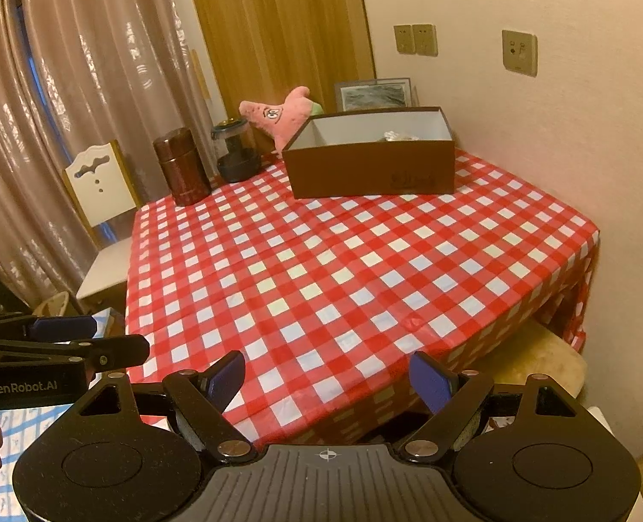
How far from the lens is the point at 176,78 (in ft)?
4.414

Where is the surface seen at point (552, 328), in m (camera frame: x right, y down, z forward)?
(0.539, 0.150, 0.591)

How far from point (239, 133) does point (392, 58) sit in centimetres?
52.1

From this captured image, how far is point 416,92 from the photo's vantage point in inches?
32.06

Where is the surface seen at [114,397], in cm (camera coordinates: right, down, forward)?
(-6.0, 3.8, 7.1)

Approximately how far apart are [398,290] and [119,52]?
1713 mm

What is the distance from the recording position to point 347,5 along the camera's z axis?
0.759 m

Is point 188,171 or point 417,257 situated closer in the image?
point 417,257

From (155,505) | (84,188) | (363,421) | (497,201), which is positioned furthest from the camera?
(84,188)

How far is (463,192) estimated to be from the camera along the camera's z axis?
600 millimetres

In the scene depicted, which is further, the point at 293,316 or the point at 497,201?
the point at 497,201

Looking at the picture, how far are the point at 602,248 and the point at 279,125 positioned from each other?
0.836 meters

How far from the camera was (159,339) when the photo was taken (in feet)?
1.484

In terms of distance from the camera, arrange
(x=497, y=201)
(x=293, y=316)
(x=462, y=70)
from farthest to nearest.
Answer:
(x=462, y=70), (x=497, y=201), (x=293, y=316)

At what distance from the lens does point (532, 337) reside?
0.519 meters

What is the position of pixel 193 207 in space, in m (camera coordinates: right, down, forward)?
(-0.332, -0.140, 0.776)

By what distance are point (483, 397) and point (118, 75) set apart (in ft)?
6.023

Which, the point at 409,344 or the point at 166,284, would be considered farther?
the point at 166,284

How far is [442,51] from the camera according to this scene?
635mm

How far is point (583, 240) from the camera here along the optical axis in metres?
0.427

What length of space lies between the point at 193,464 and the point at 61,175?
185.1 cm

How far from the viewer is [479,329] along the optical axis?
362 mm

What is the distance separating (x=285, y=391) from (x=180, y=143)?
0.654 meters
